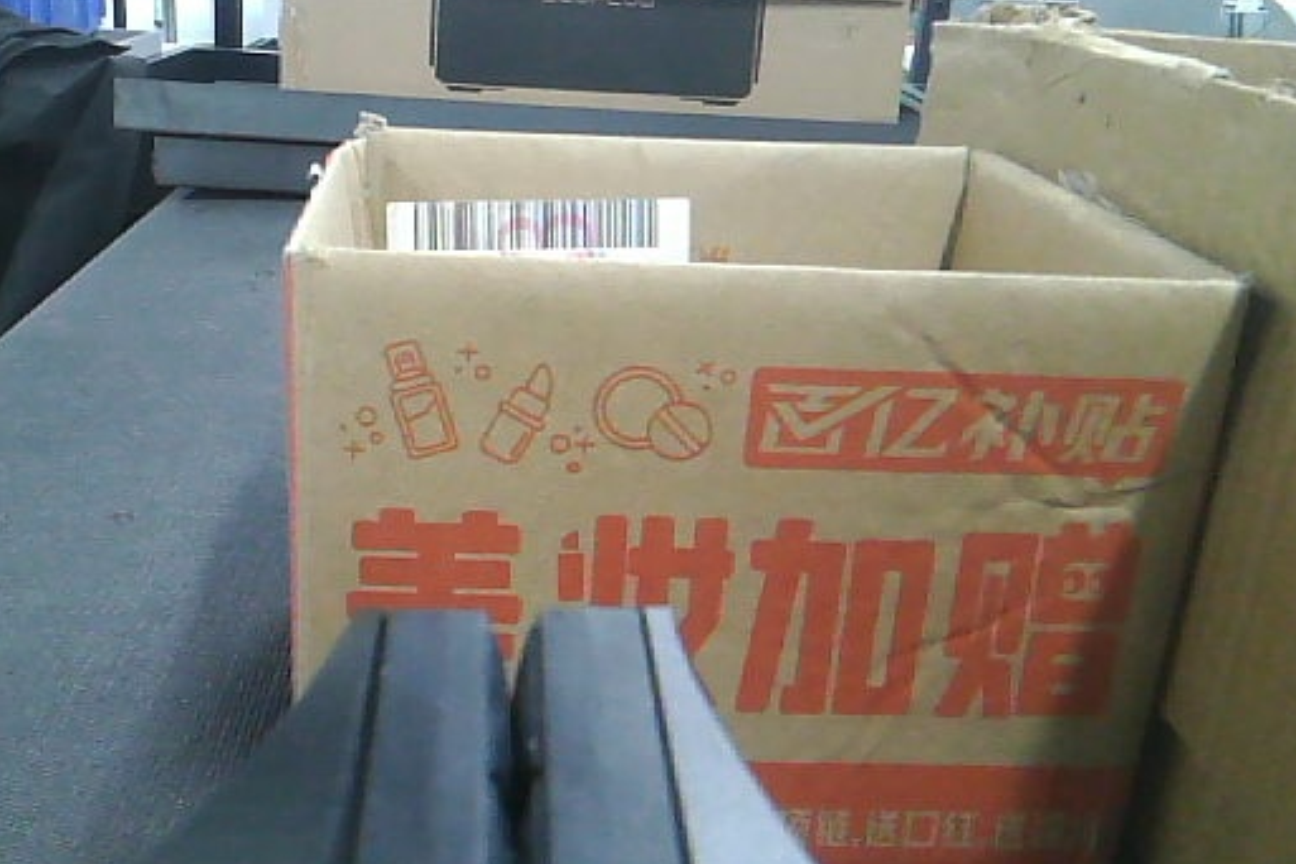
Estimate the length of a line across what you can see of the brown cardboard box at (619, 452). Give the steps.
Actual size ≈ 20.4 cm
Edges: (294, 384), (1182, 570)
Size in pixels = √((1182 - 294)² + (570 - 384)²) = 907 px
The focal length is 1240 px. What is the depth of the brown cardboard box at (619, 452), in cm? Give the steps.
Depth = focal length · actual size / size in pixels = 1240 · 20.4 / 907 = 27.9 cm
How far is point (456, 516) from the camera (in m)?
0.275
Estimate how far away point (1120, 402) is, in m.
0.270
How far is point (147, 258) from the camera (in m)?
0.805
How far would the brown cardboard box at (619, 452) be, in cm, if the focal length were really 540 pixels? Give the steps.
Depth = focal length · actual size / size in pixels = 540 · 20.4 / 907 = 12.1 cm
